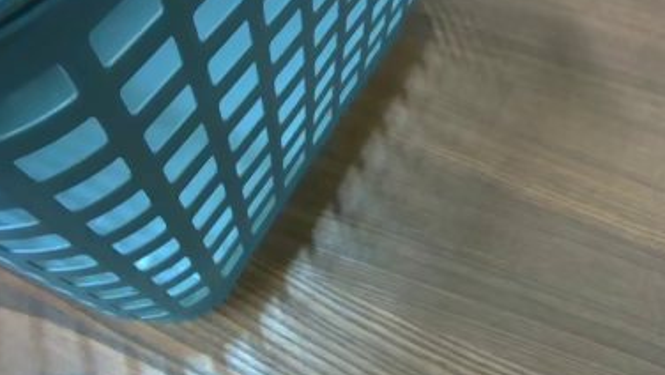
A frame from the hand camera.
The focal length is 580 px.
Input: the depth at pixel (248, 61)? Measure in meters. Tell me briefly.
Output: Relative to the camera, pixel (248, 61) sits at a depth of 0.245 meters.
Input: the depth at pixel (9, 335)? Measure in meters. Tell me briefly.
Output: Relative to the camera, pixel (9, 335) sits at a depth of 0.383 meters.
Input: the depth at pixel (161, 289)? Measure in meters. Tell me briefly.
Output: Relative to the camera, pixel (161, 289) sits at a depth of 0.295 meters.
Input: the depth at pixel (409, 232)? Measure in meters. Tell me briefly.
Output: Relative to the camera, pixel (409, 232) sits at a depth of 0.396 meters.
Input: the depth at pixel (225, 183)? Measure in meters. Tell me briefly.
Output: Relative to the camera, pixel (225, 183) sits at a depth of 0.278 meters.
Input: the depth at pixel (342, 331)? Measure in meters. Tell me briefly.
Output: Relative to the camera, pixel (342, 331) sits at a depth of 0.364 meters.
